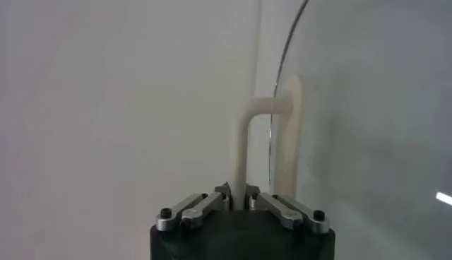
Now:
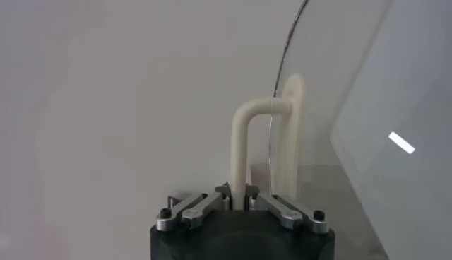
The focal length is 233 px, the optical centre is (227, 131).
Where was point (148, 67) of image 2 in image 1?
[30, 118]
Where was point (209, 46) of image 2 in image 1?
[95, 85]
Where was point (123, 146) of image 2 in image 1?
[10, 226]
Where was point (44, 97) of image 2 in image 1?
out of view
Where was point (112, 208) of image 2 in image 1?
out of view
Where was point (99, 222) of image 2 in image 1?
out of view
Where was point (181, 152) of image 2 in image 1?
[86, 221]
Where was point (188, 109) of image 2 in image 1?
[86, 163]
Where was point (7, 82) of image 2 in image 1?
out of view
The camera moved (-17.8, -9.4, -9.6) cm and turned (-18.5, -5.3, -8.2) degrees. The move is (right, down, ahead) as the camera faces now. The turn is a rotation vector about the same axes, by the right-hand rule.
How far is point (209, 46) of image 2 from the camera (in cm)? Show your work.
In image 1: (95, 85)
Lens distortion: small
With the camera's turn undone = (95, 85) rotated by (18.5, 5.3, 8.2) degrees = (120, -17)
Shift in x = 120 - 209 = -89 px
Pixels from centre = 120 - 227 = -107 px
Depth = (focal length * move right - pixels from centre * move ahead) / shift = (233 * (-17.8) - (-107) * (-9.6)) / (-89) = (-4147.4 - 1027.2) / (-89) = -5174.6 / (-89) = 58.1 cm
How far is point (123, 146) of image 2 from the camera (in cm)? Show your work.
In image 1: (10, 226)
Lens distortion: small
With the camera's turn undone = (10, 226) rotated by (18.5, 5.3, 8.2) degrees = (52, 117)
Shift in x = 52 - 123 = -71 px
Pixels from centre = 52 - 227 = -175 px
Depth = (focal length * move right - pixels from centre * move ahead) / shift = (233 * (-17.8) - (-175) * (-9.6)) / (-71) = (-4147.4 - 1680) / (-71) = -5827.4 / (-71) = 82.1 cm
